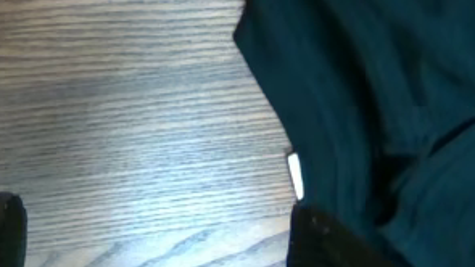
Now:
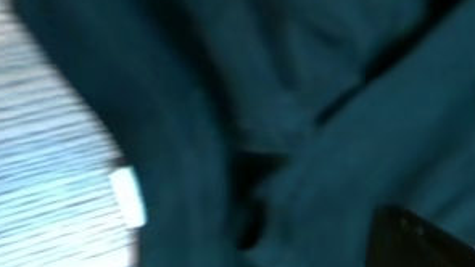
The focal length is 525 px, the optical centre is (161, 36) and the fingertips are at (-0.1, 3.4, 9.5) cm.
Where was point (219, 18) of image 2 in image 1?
[375, 56]
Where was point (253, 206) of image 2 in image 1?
[388, 198]
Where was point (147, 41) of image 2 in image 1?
[320, 68]
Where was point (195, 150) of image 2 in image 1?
[347, 148]
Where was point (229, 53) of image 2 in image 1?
[376, 82]
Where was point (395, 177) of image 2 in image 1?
out of view
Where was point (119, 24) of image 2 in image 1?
[303, 56]
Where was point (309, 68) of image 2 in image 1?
[437, 98]
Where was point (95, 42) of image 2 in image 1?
[286, 66]
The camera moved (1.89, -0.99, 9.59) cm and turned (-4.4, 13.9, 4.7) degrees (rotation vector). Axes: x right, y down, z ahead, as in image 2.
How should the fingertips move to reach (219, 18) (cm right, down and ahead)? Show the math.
In image 1: (375, 56)
Lens distortion: small, but there's too little parallax to triangulate reliably
Estimated depth ~ 17.2 cm
Right of the camera = (x - centre x) * depth / focal length = (219 - 161) * 17.2 / 525 = 1.9 cm
Down from the camera = (y - centre y) * depth / focal length = (18 - 36) * 17.2 / 525 = -0.6 cm
Offset = (right, down, depth) - fingertips = (1.9, -0.6, 17.2) - (-0.1, 3.4, 9.5) = (2.0, -4.0, 7.7) cm
Would closing now pinch that exact spot? no
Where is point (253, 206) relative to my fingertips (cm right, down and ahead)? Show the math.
In image 1: (388, 198)
Lens distortion: small
With the camera's turn undone = (388, 198) rotated by (4.4, -13.9, -4.7) degrees = (256, 133)
Parallax in y = 133 - 206 = -73 px
Pixels from centre = 133 - 36 = 97 px
Depth = (focal length * move down - pixels from centre * move ahead) / parallax = (525 * (-0.99) - 97 * 9.59) / (-73) = (-519.75 - 930.23) / (-73) = -1449.98 / (-73) = 19.9 cm
Right of the camera = (x - centre x) * depth / focal length = (253 - 161) * 19.9 / 525 = 3.5 cm
Down from the camera = (y - centre y) * depth / focal length = (206 - 36) * 19.9 / 525 = 6.4 cm
Offset = (right, down, depth) - fingertips = (3.5, 6.4, 19.9) - (-0.1, 3.4, 9.5) = (3.6, 3.0, 10.4) cm
Would closing now pinch that exact spot? no
